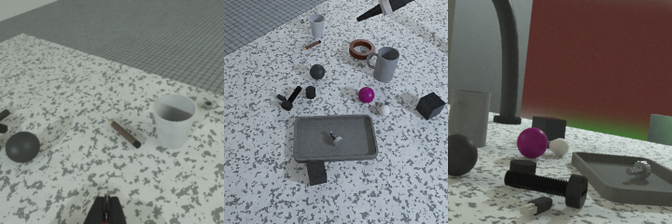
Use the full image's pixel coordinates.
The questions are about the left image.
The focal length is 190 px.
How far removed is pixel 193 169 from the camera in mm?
293

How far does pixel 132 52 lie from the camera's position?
2155 mm

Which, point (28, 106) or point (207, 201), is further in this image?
point (28, 106)

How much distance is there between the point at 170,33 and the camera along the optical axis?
236.9 centimetres

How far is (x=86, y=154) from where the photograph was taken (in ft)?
1.149

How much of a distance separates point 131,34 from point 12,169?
2526 mm

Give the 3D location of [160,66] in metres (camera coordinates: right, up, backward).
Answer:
(0.483, 0.454, -1.852)

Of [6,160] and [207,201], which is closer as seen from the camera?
[207,201]

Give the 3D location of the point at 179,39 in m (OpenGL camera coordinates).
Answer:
(0.807, 0.862, -2.210)

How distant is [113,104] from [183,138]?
0.189 meters

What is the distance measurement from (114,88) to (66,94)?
129mm

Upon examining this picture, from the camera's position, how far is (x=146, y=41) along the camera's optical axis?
7.574 ft

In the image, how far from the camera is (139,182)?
11.57 inches

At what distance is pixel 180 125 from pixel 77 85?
333 mm

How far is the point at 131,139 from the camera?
0.342 meters

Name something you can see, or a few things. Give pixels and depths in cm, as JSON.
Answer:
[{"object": "nut", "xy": [207, 105], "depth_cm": 38.7}, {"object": "coin", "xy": [71, 81], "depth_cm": 53.8}, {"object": "cup", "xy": [174, 113], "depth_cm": 33.3}, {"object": "plug", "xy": [4, 113], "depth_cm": 46.3}, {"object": "ball", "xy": [22, 147], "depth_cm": 32.5}, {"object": "marker", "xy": [125, 134], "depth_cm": 35.3}]

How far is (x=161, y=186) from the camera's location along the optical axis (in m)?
0.282
